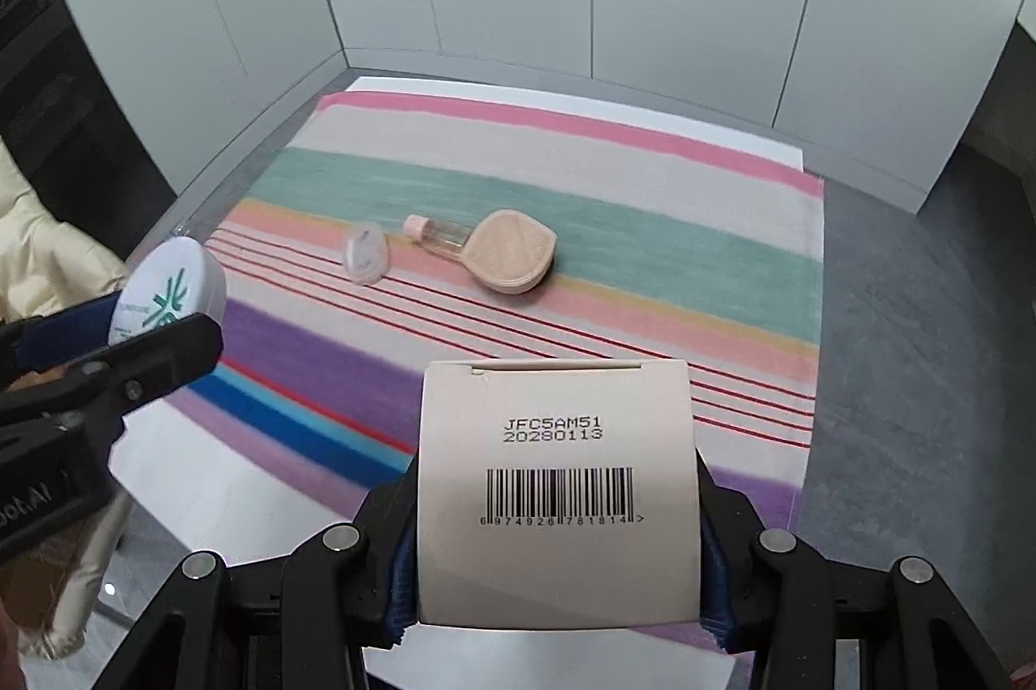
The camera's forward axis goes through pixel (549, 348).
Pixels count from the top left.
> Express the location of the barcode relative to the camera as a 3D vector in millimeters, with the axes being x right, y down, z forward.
[6, 31, 82]
